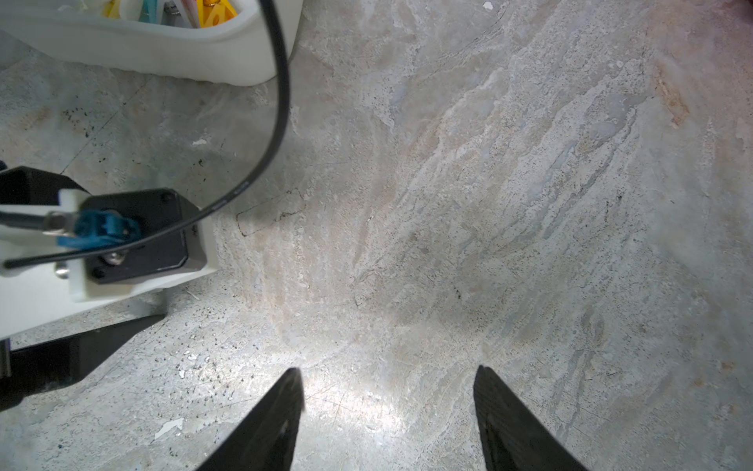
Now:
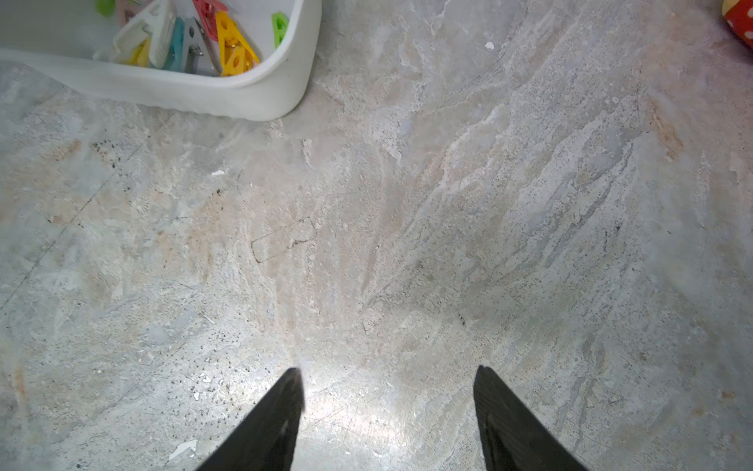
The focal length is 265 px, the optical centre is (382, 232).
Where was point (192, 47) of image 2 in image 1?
[167, 5]
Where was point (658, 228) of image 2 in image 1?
[661, 198]
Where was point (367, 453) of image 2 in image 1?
[360, 429]
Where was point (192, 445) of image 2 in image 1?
[178, 424]
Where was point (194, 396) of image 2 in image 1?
[179, 374]
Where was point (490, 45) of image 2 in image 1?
[488, 5]
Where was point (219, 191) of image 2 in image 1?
[201, 161]
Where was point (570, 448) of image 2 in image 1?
[567, 420]
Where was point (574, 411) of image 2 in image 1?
[572, 384]
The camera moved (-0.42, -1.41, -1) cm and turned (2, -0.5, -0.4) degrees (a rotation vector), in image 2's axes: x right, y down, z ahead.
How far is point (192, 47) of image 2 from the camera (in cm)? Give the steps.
In image 1: (167, 5)
Lens distortion: small, but non-square pixels can throw off triangulation
Depth by eye: about 24.6 cm
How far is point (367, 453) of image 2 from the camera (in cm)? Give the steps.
In image 1: (360, 429)
Lens distortion: small, but non-square pixels can throw off triangulation
Depth by eye: about 19.9 cm
